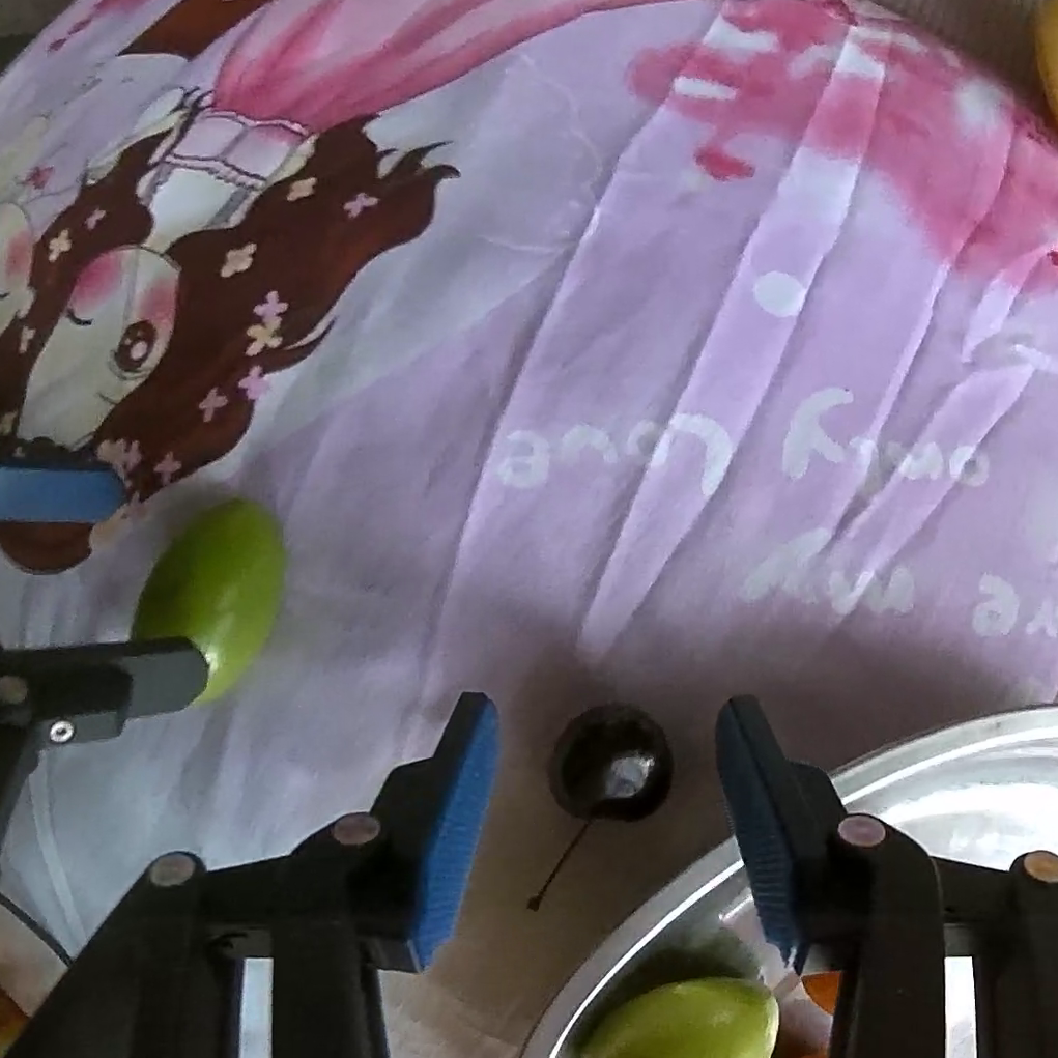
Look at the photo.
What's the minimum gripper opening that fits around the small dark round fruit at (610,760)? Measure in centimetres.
~2.7 cm.
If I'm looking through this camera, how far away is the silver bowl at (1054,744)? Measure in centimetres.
~11.8 cm.
